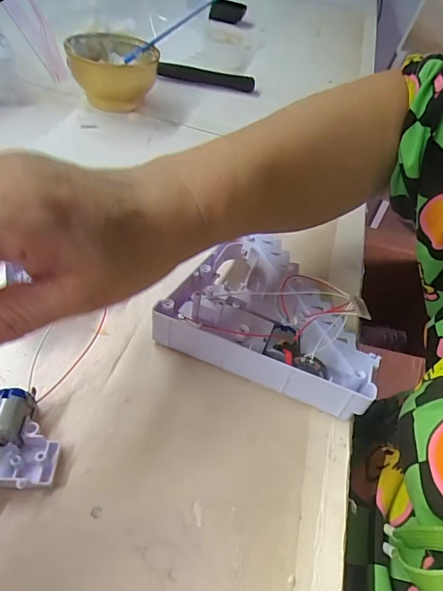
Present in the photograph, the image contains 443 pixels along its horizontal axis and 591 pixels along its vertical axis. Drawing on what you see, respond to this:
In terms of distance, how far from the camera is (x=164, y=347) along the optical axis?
0.854 ft

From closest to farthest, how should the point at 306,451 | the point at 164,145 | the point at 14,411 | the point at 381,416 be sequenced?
the point at 14,411, the point at 306,451, the point at 381,416, the point at 164,145

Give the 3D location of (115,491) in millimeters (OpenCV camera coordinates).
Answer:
(-53, 97, 199)

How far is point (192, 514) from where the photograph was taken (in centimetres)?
19.7

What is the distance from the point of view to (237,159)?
0.685ft

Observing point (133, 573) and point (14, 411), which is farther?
point (14, 411)

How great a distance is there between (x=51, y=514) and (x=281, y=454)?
11.9cm

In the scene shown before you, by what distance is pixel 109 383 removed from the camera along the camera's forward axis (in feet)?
0.785

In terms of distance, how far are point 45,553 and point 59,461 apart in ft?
0.135

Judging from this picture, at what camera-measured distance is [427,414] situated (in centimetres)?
21.3

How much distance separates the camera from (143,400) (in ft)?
0.769

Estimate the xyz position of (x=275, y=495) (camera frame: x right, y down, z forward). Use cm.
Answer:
(2.8, 10.4, 20.7)

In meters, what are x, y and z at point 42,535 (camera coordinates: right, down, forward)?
(-0.082, 0.109, 0.183)

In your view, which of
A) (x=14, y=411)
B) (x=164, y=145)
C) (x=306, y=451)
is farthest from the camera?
(x=164, y=145)

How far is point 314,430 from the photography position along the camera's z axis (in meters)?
0.235

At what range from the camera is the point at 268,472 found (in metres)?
0.215

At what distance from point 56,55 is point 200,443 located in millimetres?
439

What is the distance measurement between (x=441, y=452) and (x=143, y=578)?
152 mm

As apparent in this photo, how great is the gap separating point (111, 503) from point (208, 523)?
4.9 cm

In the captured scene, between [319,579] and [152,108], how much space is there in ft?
1.623

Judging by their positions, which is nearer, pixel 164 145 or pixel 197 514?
pixel 197 514

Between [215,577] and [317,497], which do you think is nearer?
[215,577]

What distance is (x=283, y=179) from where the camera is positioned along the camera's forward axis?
21.9 centimetres
